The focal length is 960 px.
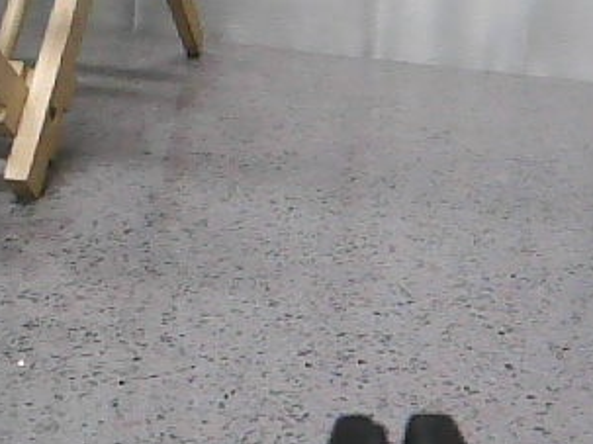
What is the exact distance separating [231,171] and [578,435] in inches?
9.42

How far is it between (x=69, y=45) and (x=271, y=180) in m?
0.108

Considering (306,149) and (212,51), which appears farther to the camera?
(212,51)

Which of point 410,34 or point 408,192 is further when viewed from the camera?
point 410,34

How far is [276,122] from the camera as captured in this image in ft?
1.786

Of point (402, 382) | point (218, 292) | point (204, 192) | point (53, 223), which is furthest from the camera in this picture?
point (204, 192)

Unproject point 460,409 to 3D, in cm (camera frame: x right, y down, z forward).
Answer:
(5.0, 5.7, 29.0)

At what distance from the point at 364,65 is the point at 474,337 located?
1.238 ft

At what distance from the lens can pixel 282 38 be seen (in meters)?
0.710

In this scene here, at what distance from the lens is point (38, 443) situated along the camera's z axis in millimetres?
273

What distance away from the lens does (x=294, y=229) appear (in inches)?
16.17

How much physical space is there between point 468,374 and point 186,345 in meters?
0.093

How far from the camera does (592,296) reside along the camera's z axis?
36.3 cm

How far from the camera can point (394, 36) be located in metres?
0.702

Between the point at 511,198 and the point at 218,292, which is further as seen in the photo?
the point at 511,198

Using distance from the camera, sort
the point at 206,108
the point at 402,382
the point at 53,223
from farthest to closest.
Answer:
the point at 206,108 → the point at 53,223 → the point at 402,382

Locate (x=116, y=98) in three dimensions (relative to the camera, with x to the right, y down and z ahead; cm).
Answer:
(-10.3, -7.1, 57.1)

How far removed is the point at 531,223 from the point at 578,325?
0.092 meters

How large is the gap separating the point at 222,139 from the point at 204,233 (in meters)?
0.119

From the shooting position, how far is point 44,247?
38.5 centimetres

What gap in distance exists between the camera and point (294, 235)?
0.404m

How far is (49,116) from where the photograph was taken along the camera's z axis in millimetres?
433

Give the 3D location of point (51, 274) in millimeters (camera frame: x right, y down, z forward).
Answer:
(-89, 19, 365)
